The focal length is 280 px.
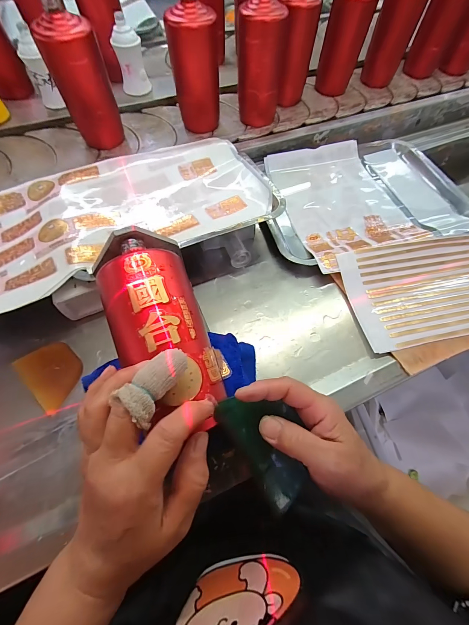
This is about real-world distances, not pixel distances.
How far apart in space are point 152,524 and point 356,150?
0.652 m

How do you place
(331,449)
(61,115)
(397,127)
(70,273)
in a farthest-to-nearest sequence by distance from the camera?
1. (397,127)
2. (61,115)
3. (70,273)
4. (331,449)

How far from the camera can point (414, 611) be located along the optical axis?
180 millimetres

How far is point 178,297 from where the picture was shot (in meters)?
0.254

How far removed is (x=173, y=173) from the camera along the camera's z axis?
0.449 m

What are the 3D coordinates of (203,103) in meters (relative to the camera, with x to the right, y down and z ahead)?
(-0.056, -0.387, 0.500)

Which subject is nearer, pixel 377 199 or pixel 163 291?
pixel 163 291

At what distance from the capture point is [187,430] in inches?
7.43

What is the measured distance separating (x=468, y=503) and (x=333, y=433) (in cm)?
92.4

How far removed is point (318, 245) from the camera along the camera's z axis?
42.9cm

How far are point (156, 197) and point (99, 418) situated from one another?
1.125ft

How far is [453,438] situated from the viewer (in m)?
0.803

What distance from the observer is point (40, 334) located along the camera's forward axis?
14.88 inches

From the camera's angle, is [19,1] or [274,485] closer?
[274,485]

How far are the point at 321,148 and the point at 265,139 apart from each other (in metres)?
0.115

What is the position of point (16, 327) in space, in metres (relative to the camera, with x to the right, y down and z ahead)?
(-0.287, 0.018, 0.381)

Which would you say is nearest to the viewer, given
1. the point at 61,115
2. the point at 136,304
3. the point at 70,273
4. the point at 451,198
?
the point at 136,304

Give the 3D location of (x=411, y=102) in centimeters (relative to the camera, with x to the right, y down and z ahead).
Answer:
(41.0, -48.7, 60.8)

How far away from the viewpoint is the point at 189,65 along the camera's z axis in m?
0.455

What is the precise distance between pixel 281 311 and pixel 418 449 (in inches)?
30.04

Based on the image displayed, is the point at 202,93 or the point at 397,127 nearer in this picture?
the point at 202,93

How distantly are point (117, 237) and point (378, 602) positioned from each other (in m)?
0.355

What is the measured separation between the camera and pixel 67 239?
0.373 meters
